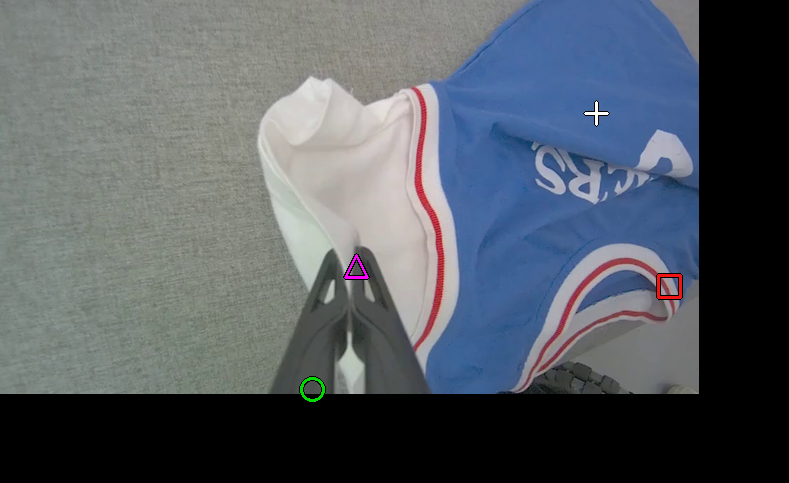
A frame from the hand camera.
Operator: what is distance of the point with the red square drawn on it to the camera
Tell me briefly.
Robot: Looks like 22.7 cm.
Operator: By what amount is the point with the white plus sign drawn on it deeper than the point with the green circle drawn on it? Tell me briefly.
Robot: 15.3 cm farther.
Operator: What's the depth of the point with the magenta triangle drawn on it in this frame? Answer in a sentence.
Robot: It's roughly 9.5 cm from the lens.
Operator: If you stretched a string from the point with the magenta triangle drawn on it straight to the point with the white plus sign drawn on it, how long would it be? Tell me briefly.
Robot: Best guess: 20.7 cm.
